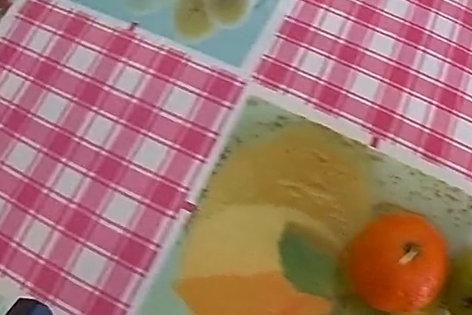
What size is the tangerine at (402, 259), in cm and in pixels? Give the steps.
Actual size: about 3.9 cm
Edges: (363, 302), (434, 225)
Apparent size = sqrt((434 - 363)^2 + (302 - 225)^2) = 105 px
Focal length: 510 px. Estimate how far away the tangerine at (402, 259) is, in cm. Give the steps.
Depth = focal length * actual size / apparent size = 510 * 3.9 / 105 = 18.9 cm
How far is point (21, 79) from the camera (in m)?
0.220
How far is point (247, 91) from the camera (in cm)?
22.4
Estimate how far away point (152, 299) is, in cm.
18.9
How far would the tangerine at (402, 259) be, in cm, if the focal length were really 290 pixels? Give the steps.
Depth = focal length * actual size / apparent size = 290 * 3.9 / 105 = 10.8 cm
